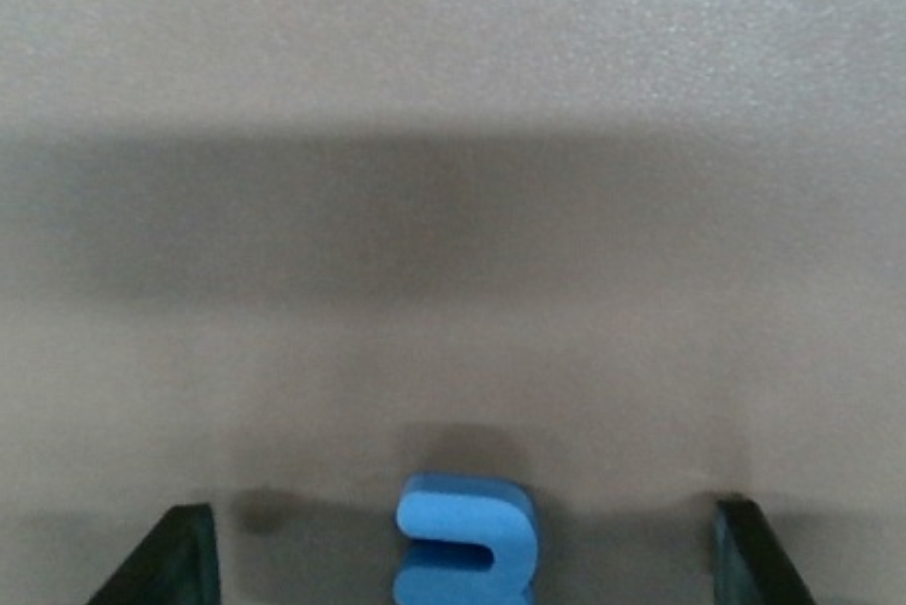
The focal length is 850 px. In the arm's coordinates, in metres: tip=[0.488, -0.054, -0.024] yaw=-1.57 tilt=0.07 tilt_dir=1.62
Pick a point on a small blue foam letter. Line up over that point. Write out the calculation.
Small blue foam letter: pixel (461, 588)
Going straight down, the gripper lands at: (466, 516)
Offset right in the picture ≈ 0.002 m
Offset up in the picture ≈ -0.001 m
Picture right, in the arm's axes = (cos(yaw), sin(yaw)) = (cos(-1.57), sin(-1.57)) = (0.001, -1.000)
Picture up, in the arm's axes = (-sin(yaw), cos(yaw)) = (1.000, 0.001)
Move = offset right × picture right + offset up × picture up = 0.002 × (0.001, -1.000) + (-0.001) × (1.000, 0.001) = (-0.001, -0.002) m
New position = tip + move = (0.488, -0.054) + (-0.001, -0.002) = (0.487, -0.056) m
Length of the move = √((-0.001)² + (-0.002)²) = 0.002 m
Lined up already (within 0.02 m)? 0.002 < 0.02, so yes
